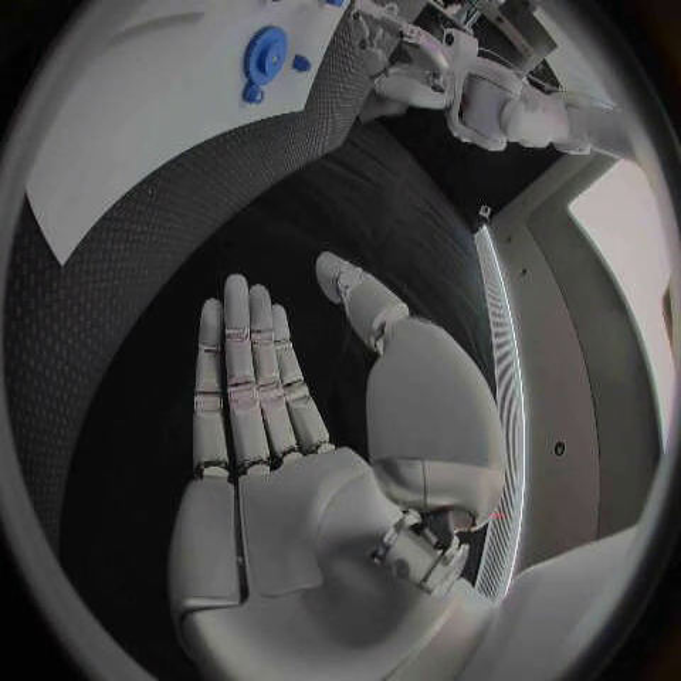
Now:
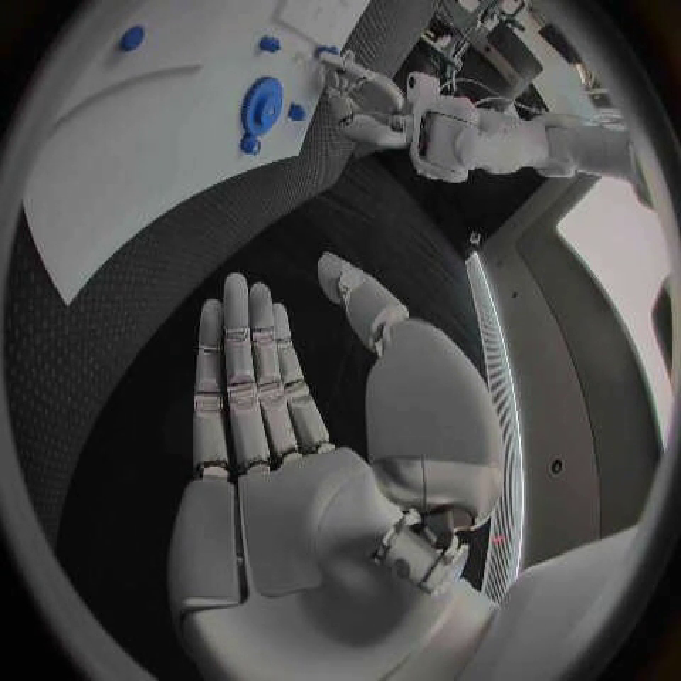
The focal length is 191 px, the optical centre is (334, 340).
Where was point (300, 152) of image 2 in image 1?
[304, 107]
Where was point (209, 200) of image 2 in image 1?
[209, 153]
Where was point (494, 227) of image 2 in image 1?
[505, 201]
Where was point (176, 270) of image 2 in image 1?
[175, 227]
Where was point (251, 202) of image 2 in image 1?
[254, 157]
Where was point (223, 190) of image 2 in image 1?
[224, 143]
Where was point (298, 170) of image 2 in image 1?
[303, 127]
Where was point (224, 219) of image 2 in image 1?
[226, 174]
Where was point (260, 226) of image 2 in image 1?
[263, 184]
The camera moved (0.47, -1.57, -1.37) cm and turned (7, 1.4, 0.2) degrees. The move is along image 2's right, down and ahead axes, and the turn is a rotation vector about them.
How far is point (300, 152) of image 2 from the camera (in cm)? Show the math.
Same point in image 1: (304, 107)
Lens distortion: too large to triangulate
Depth ≈ 30.4 cm
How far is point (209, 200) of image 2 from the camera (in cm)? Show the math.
Same point in image 1: (209, 153)
Lens distortion: too large to triangulate
Depth ≈ 18.2 cm
